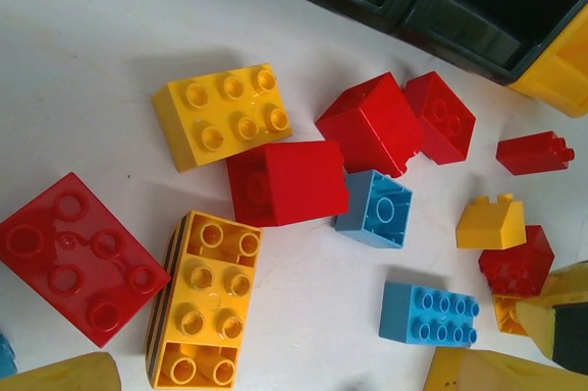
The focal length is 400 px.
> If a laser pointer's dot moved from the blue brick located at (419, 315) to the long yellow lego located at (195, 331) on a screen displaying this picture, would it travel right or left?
Left
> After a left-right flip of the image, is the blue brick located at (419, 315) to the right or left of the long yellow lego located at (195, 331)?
Left
